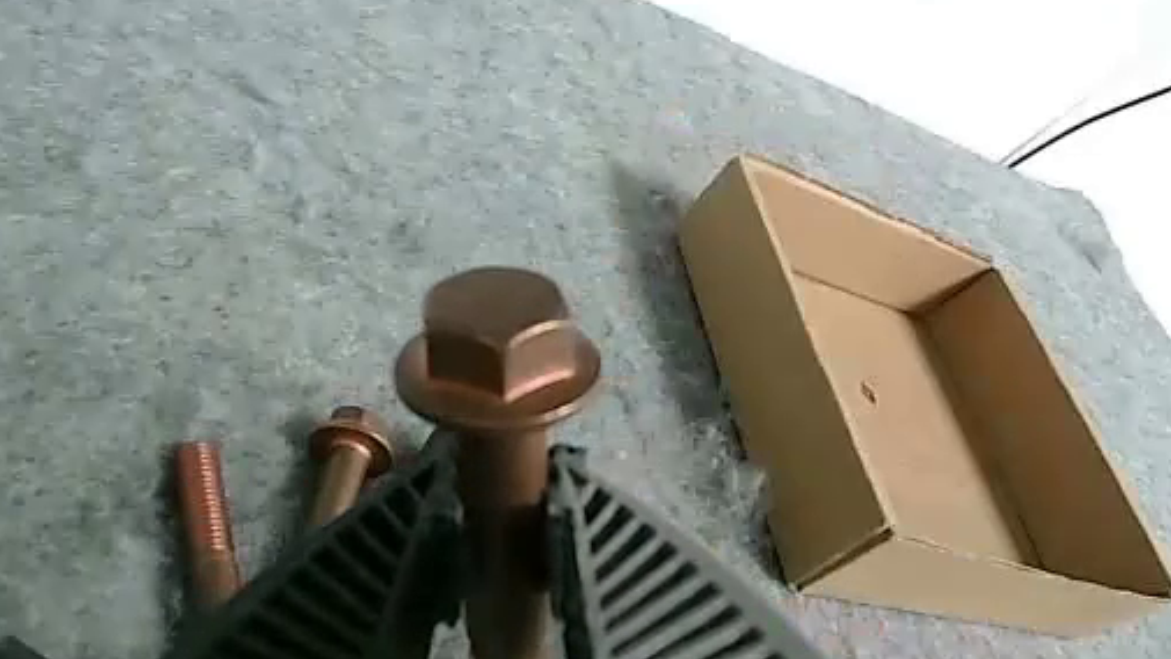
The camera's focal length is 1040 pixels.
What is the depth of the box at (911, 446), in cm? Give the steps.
True size ≈ 18.2 cm
Edge pixels: (748, 156), (1011, 625)
Apparent size = sqrt((1011 - 748)^2 + (625 - 156)^2) = 538 px
Distance = focal length * true size / apparent size = 1040 * 18.2 / 538 = 35.2 cm
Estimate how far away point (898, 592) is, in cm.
31.4
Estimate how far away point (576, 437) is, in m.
0.294
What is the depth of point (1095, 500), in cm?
38.7
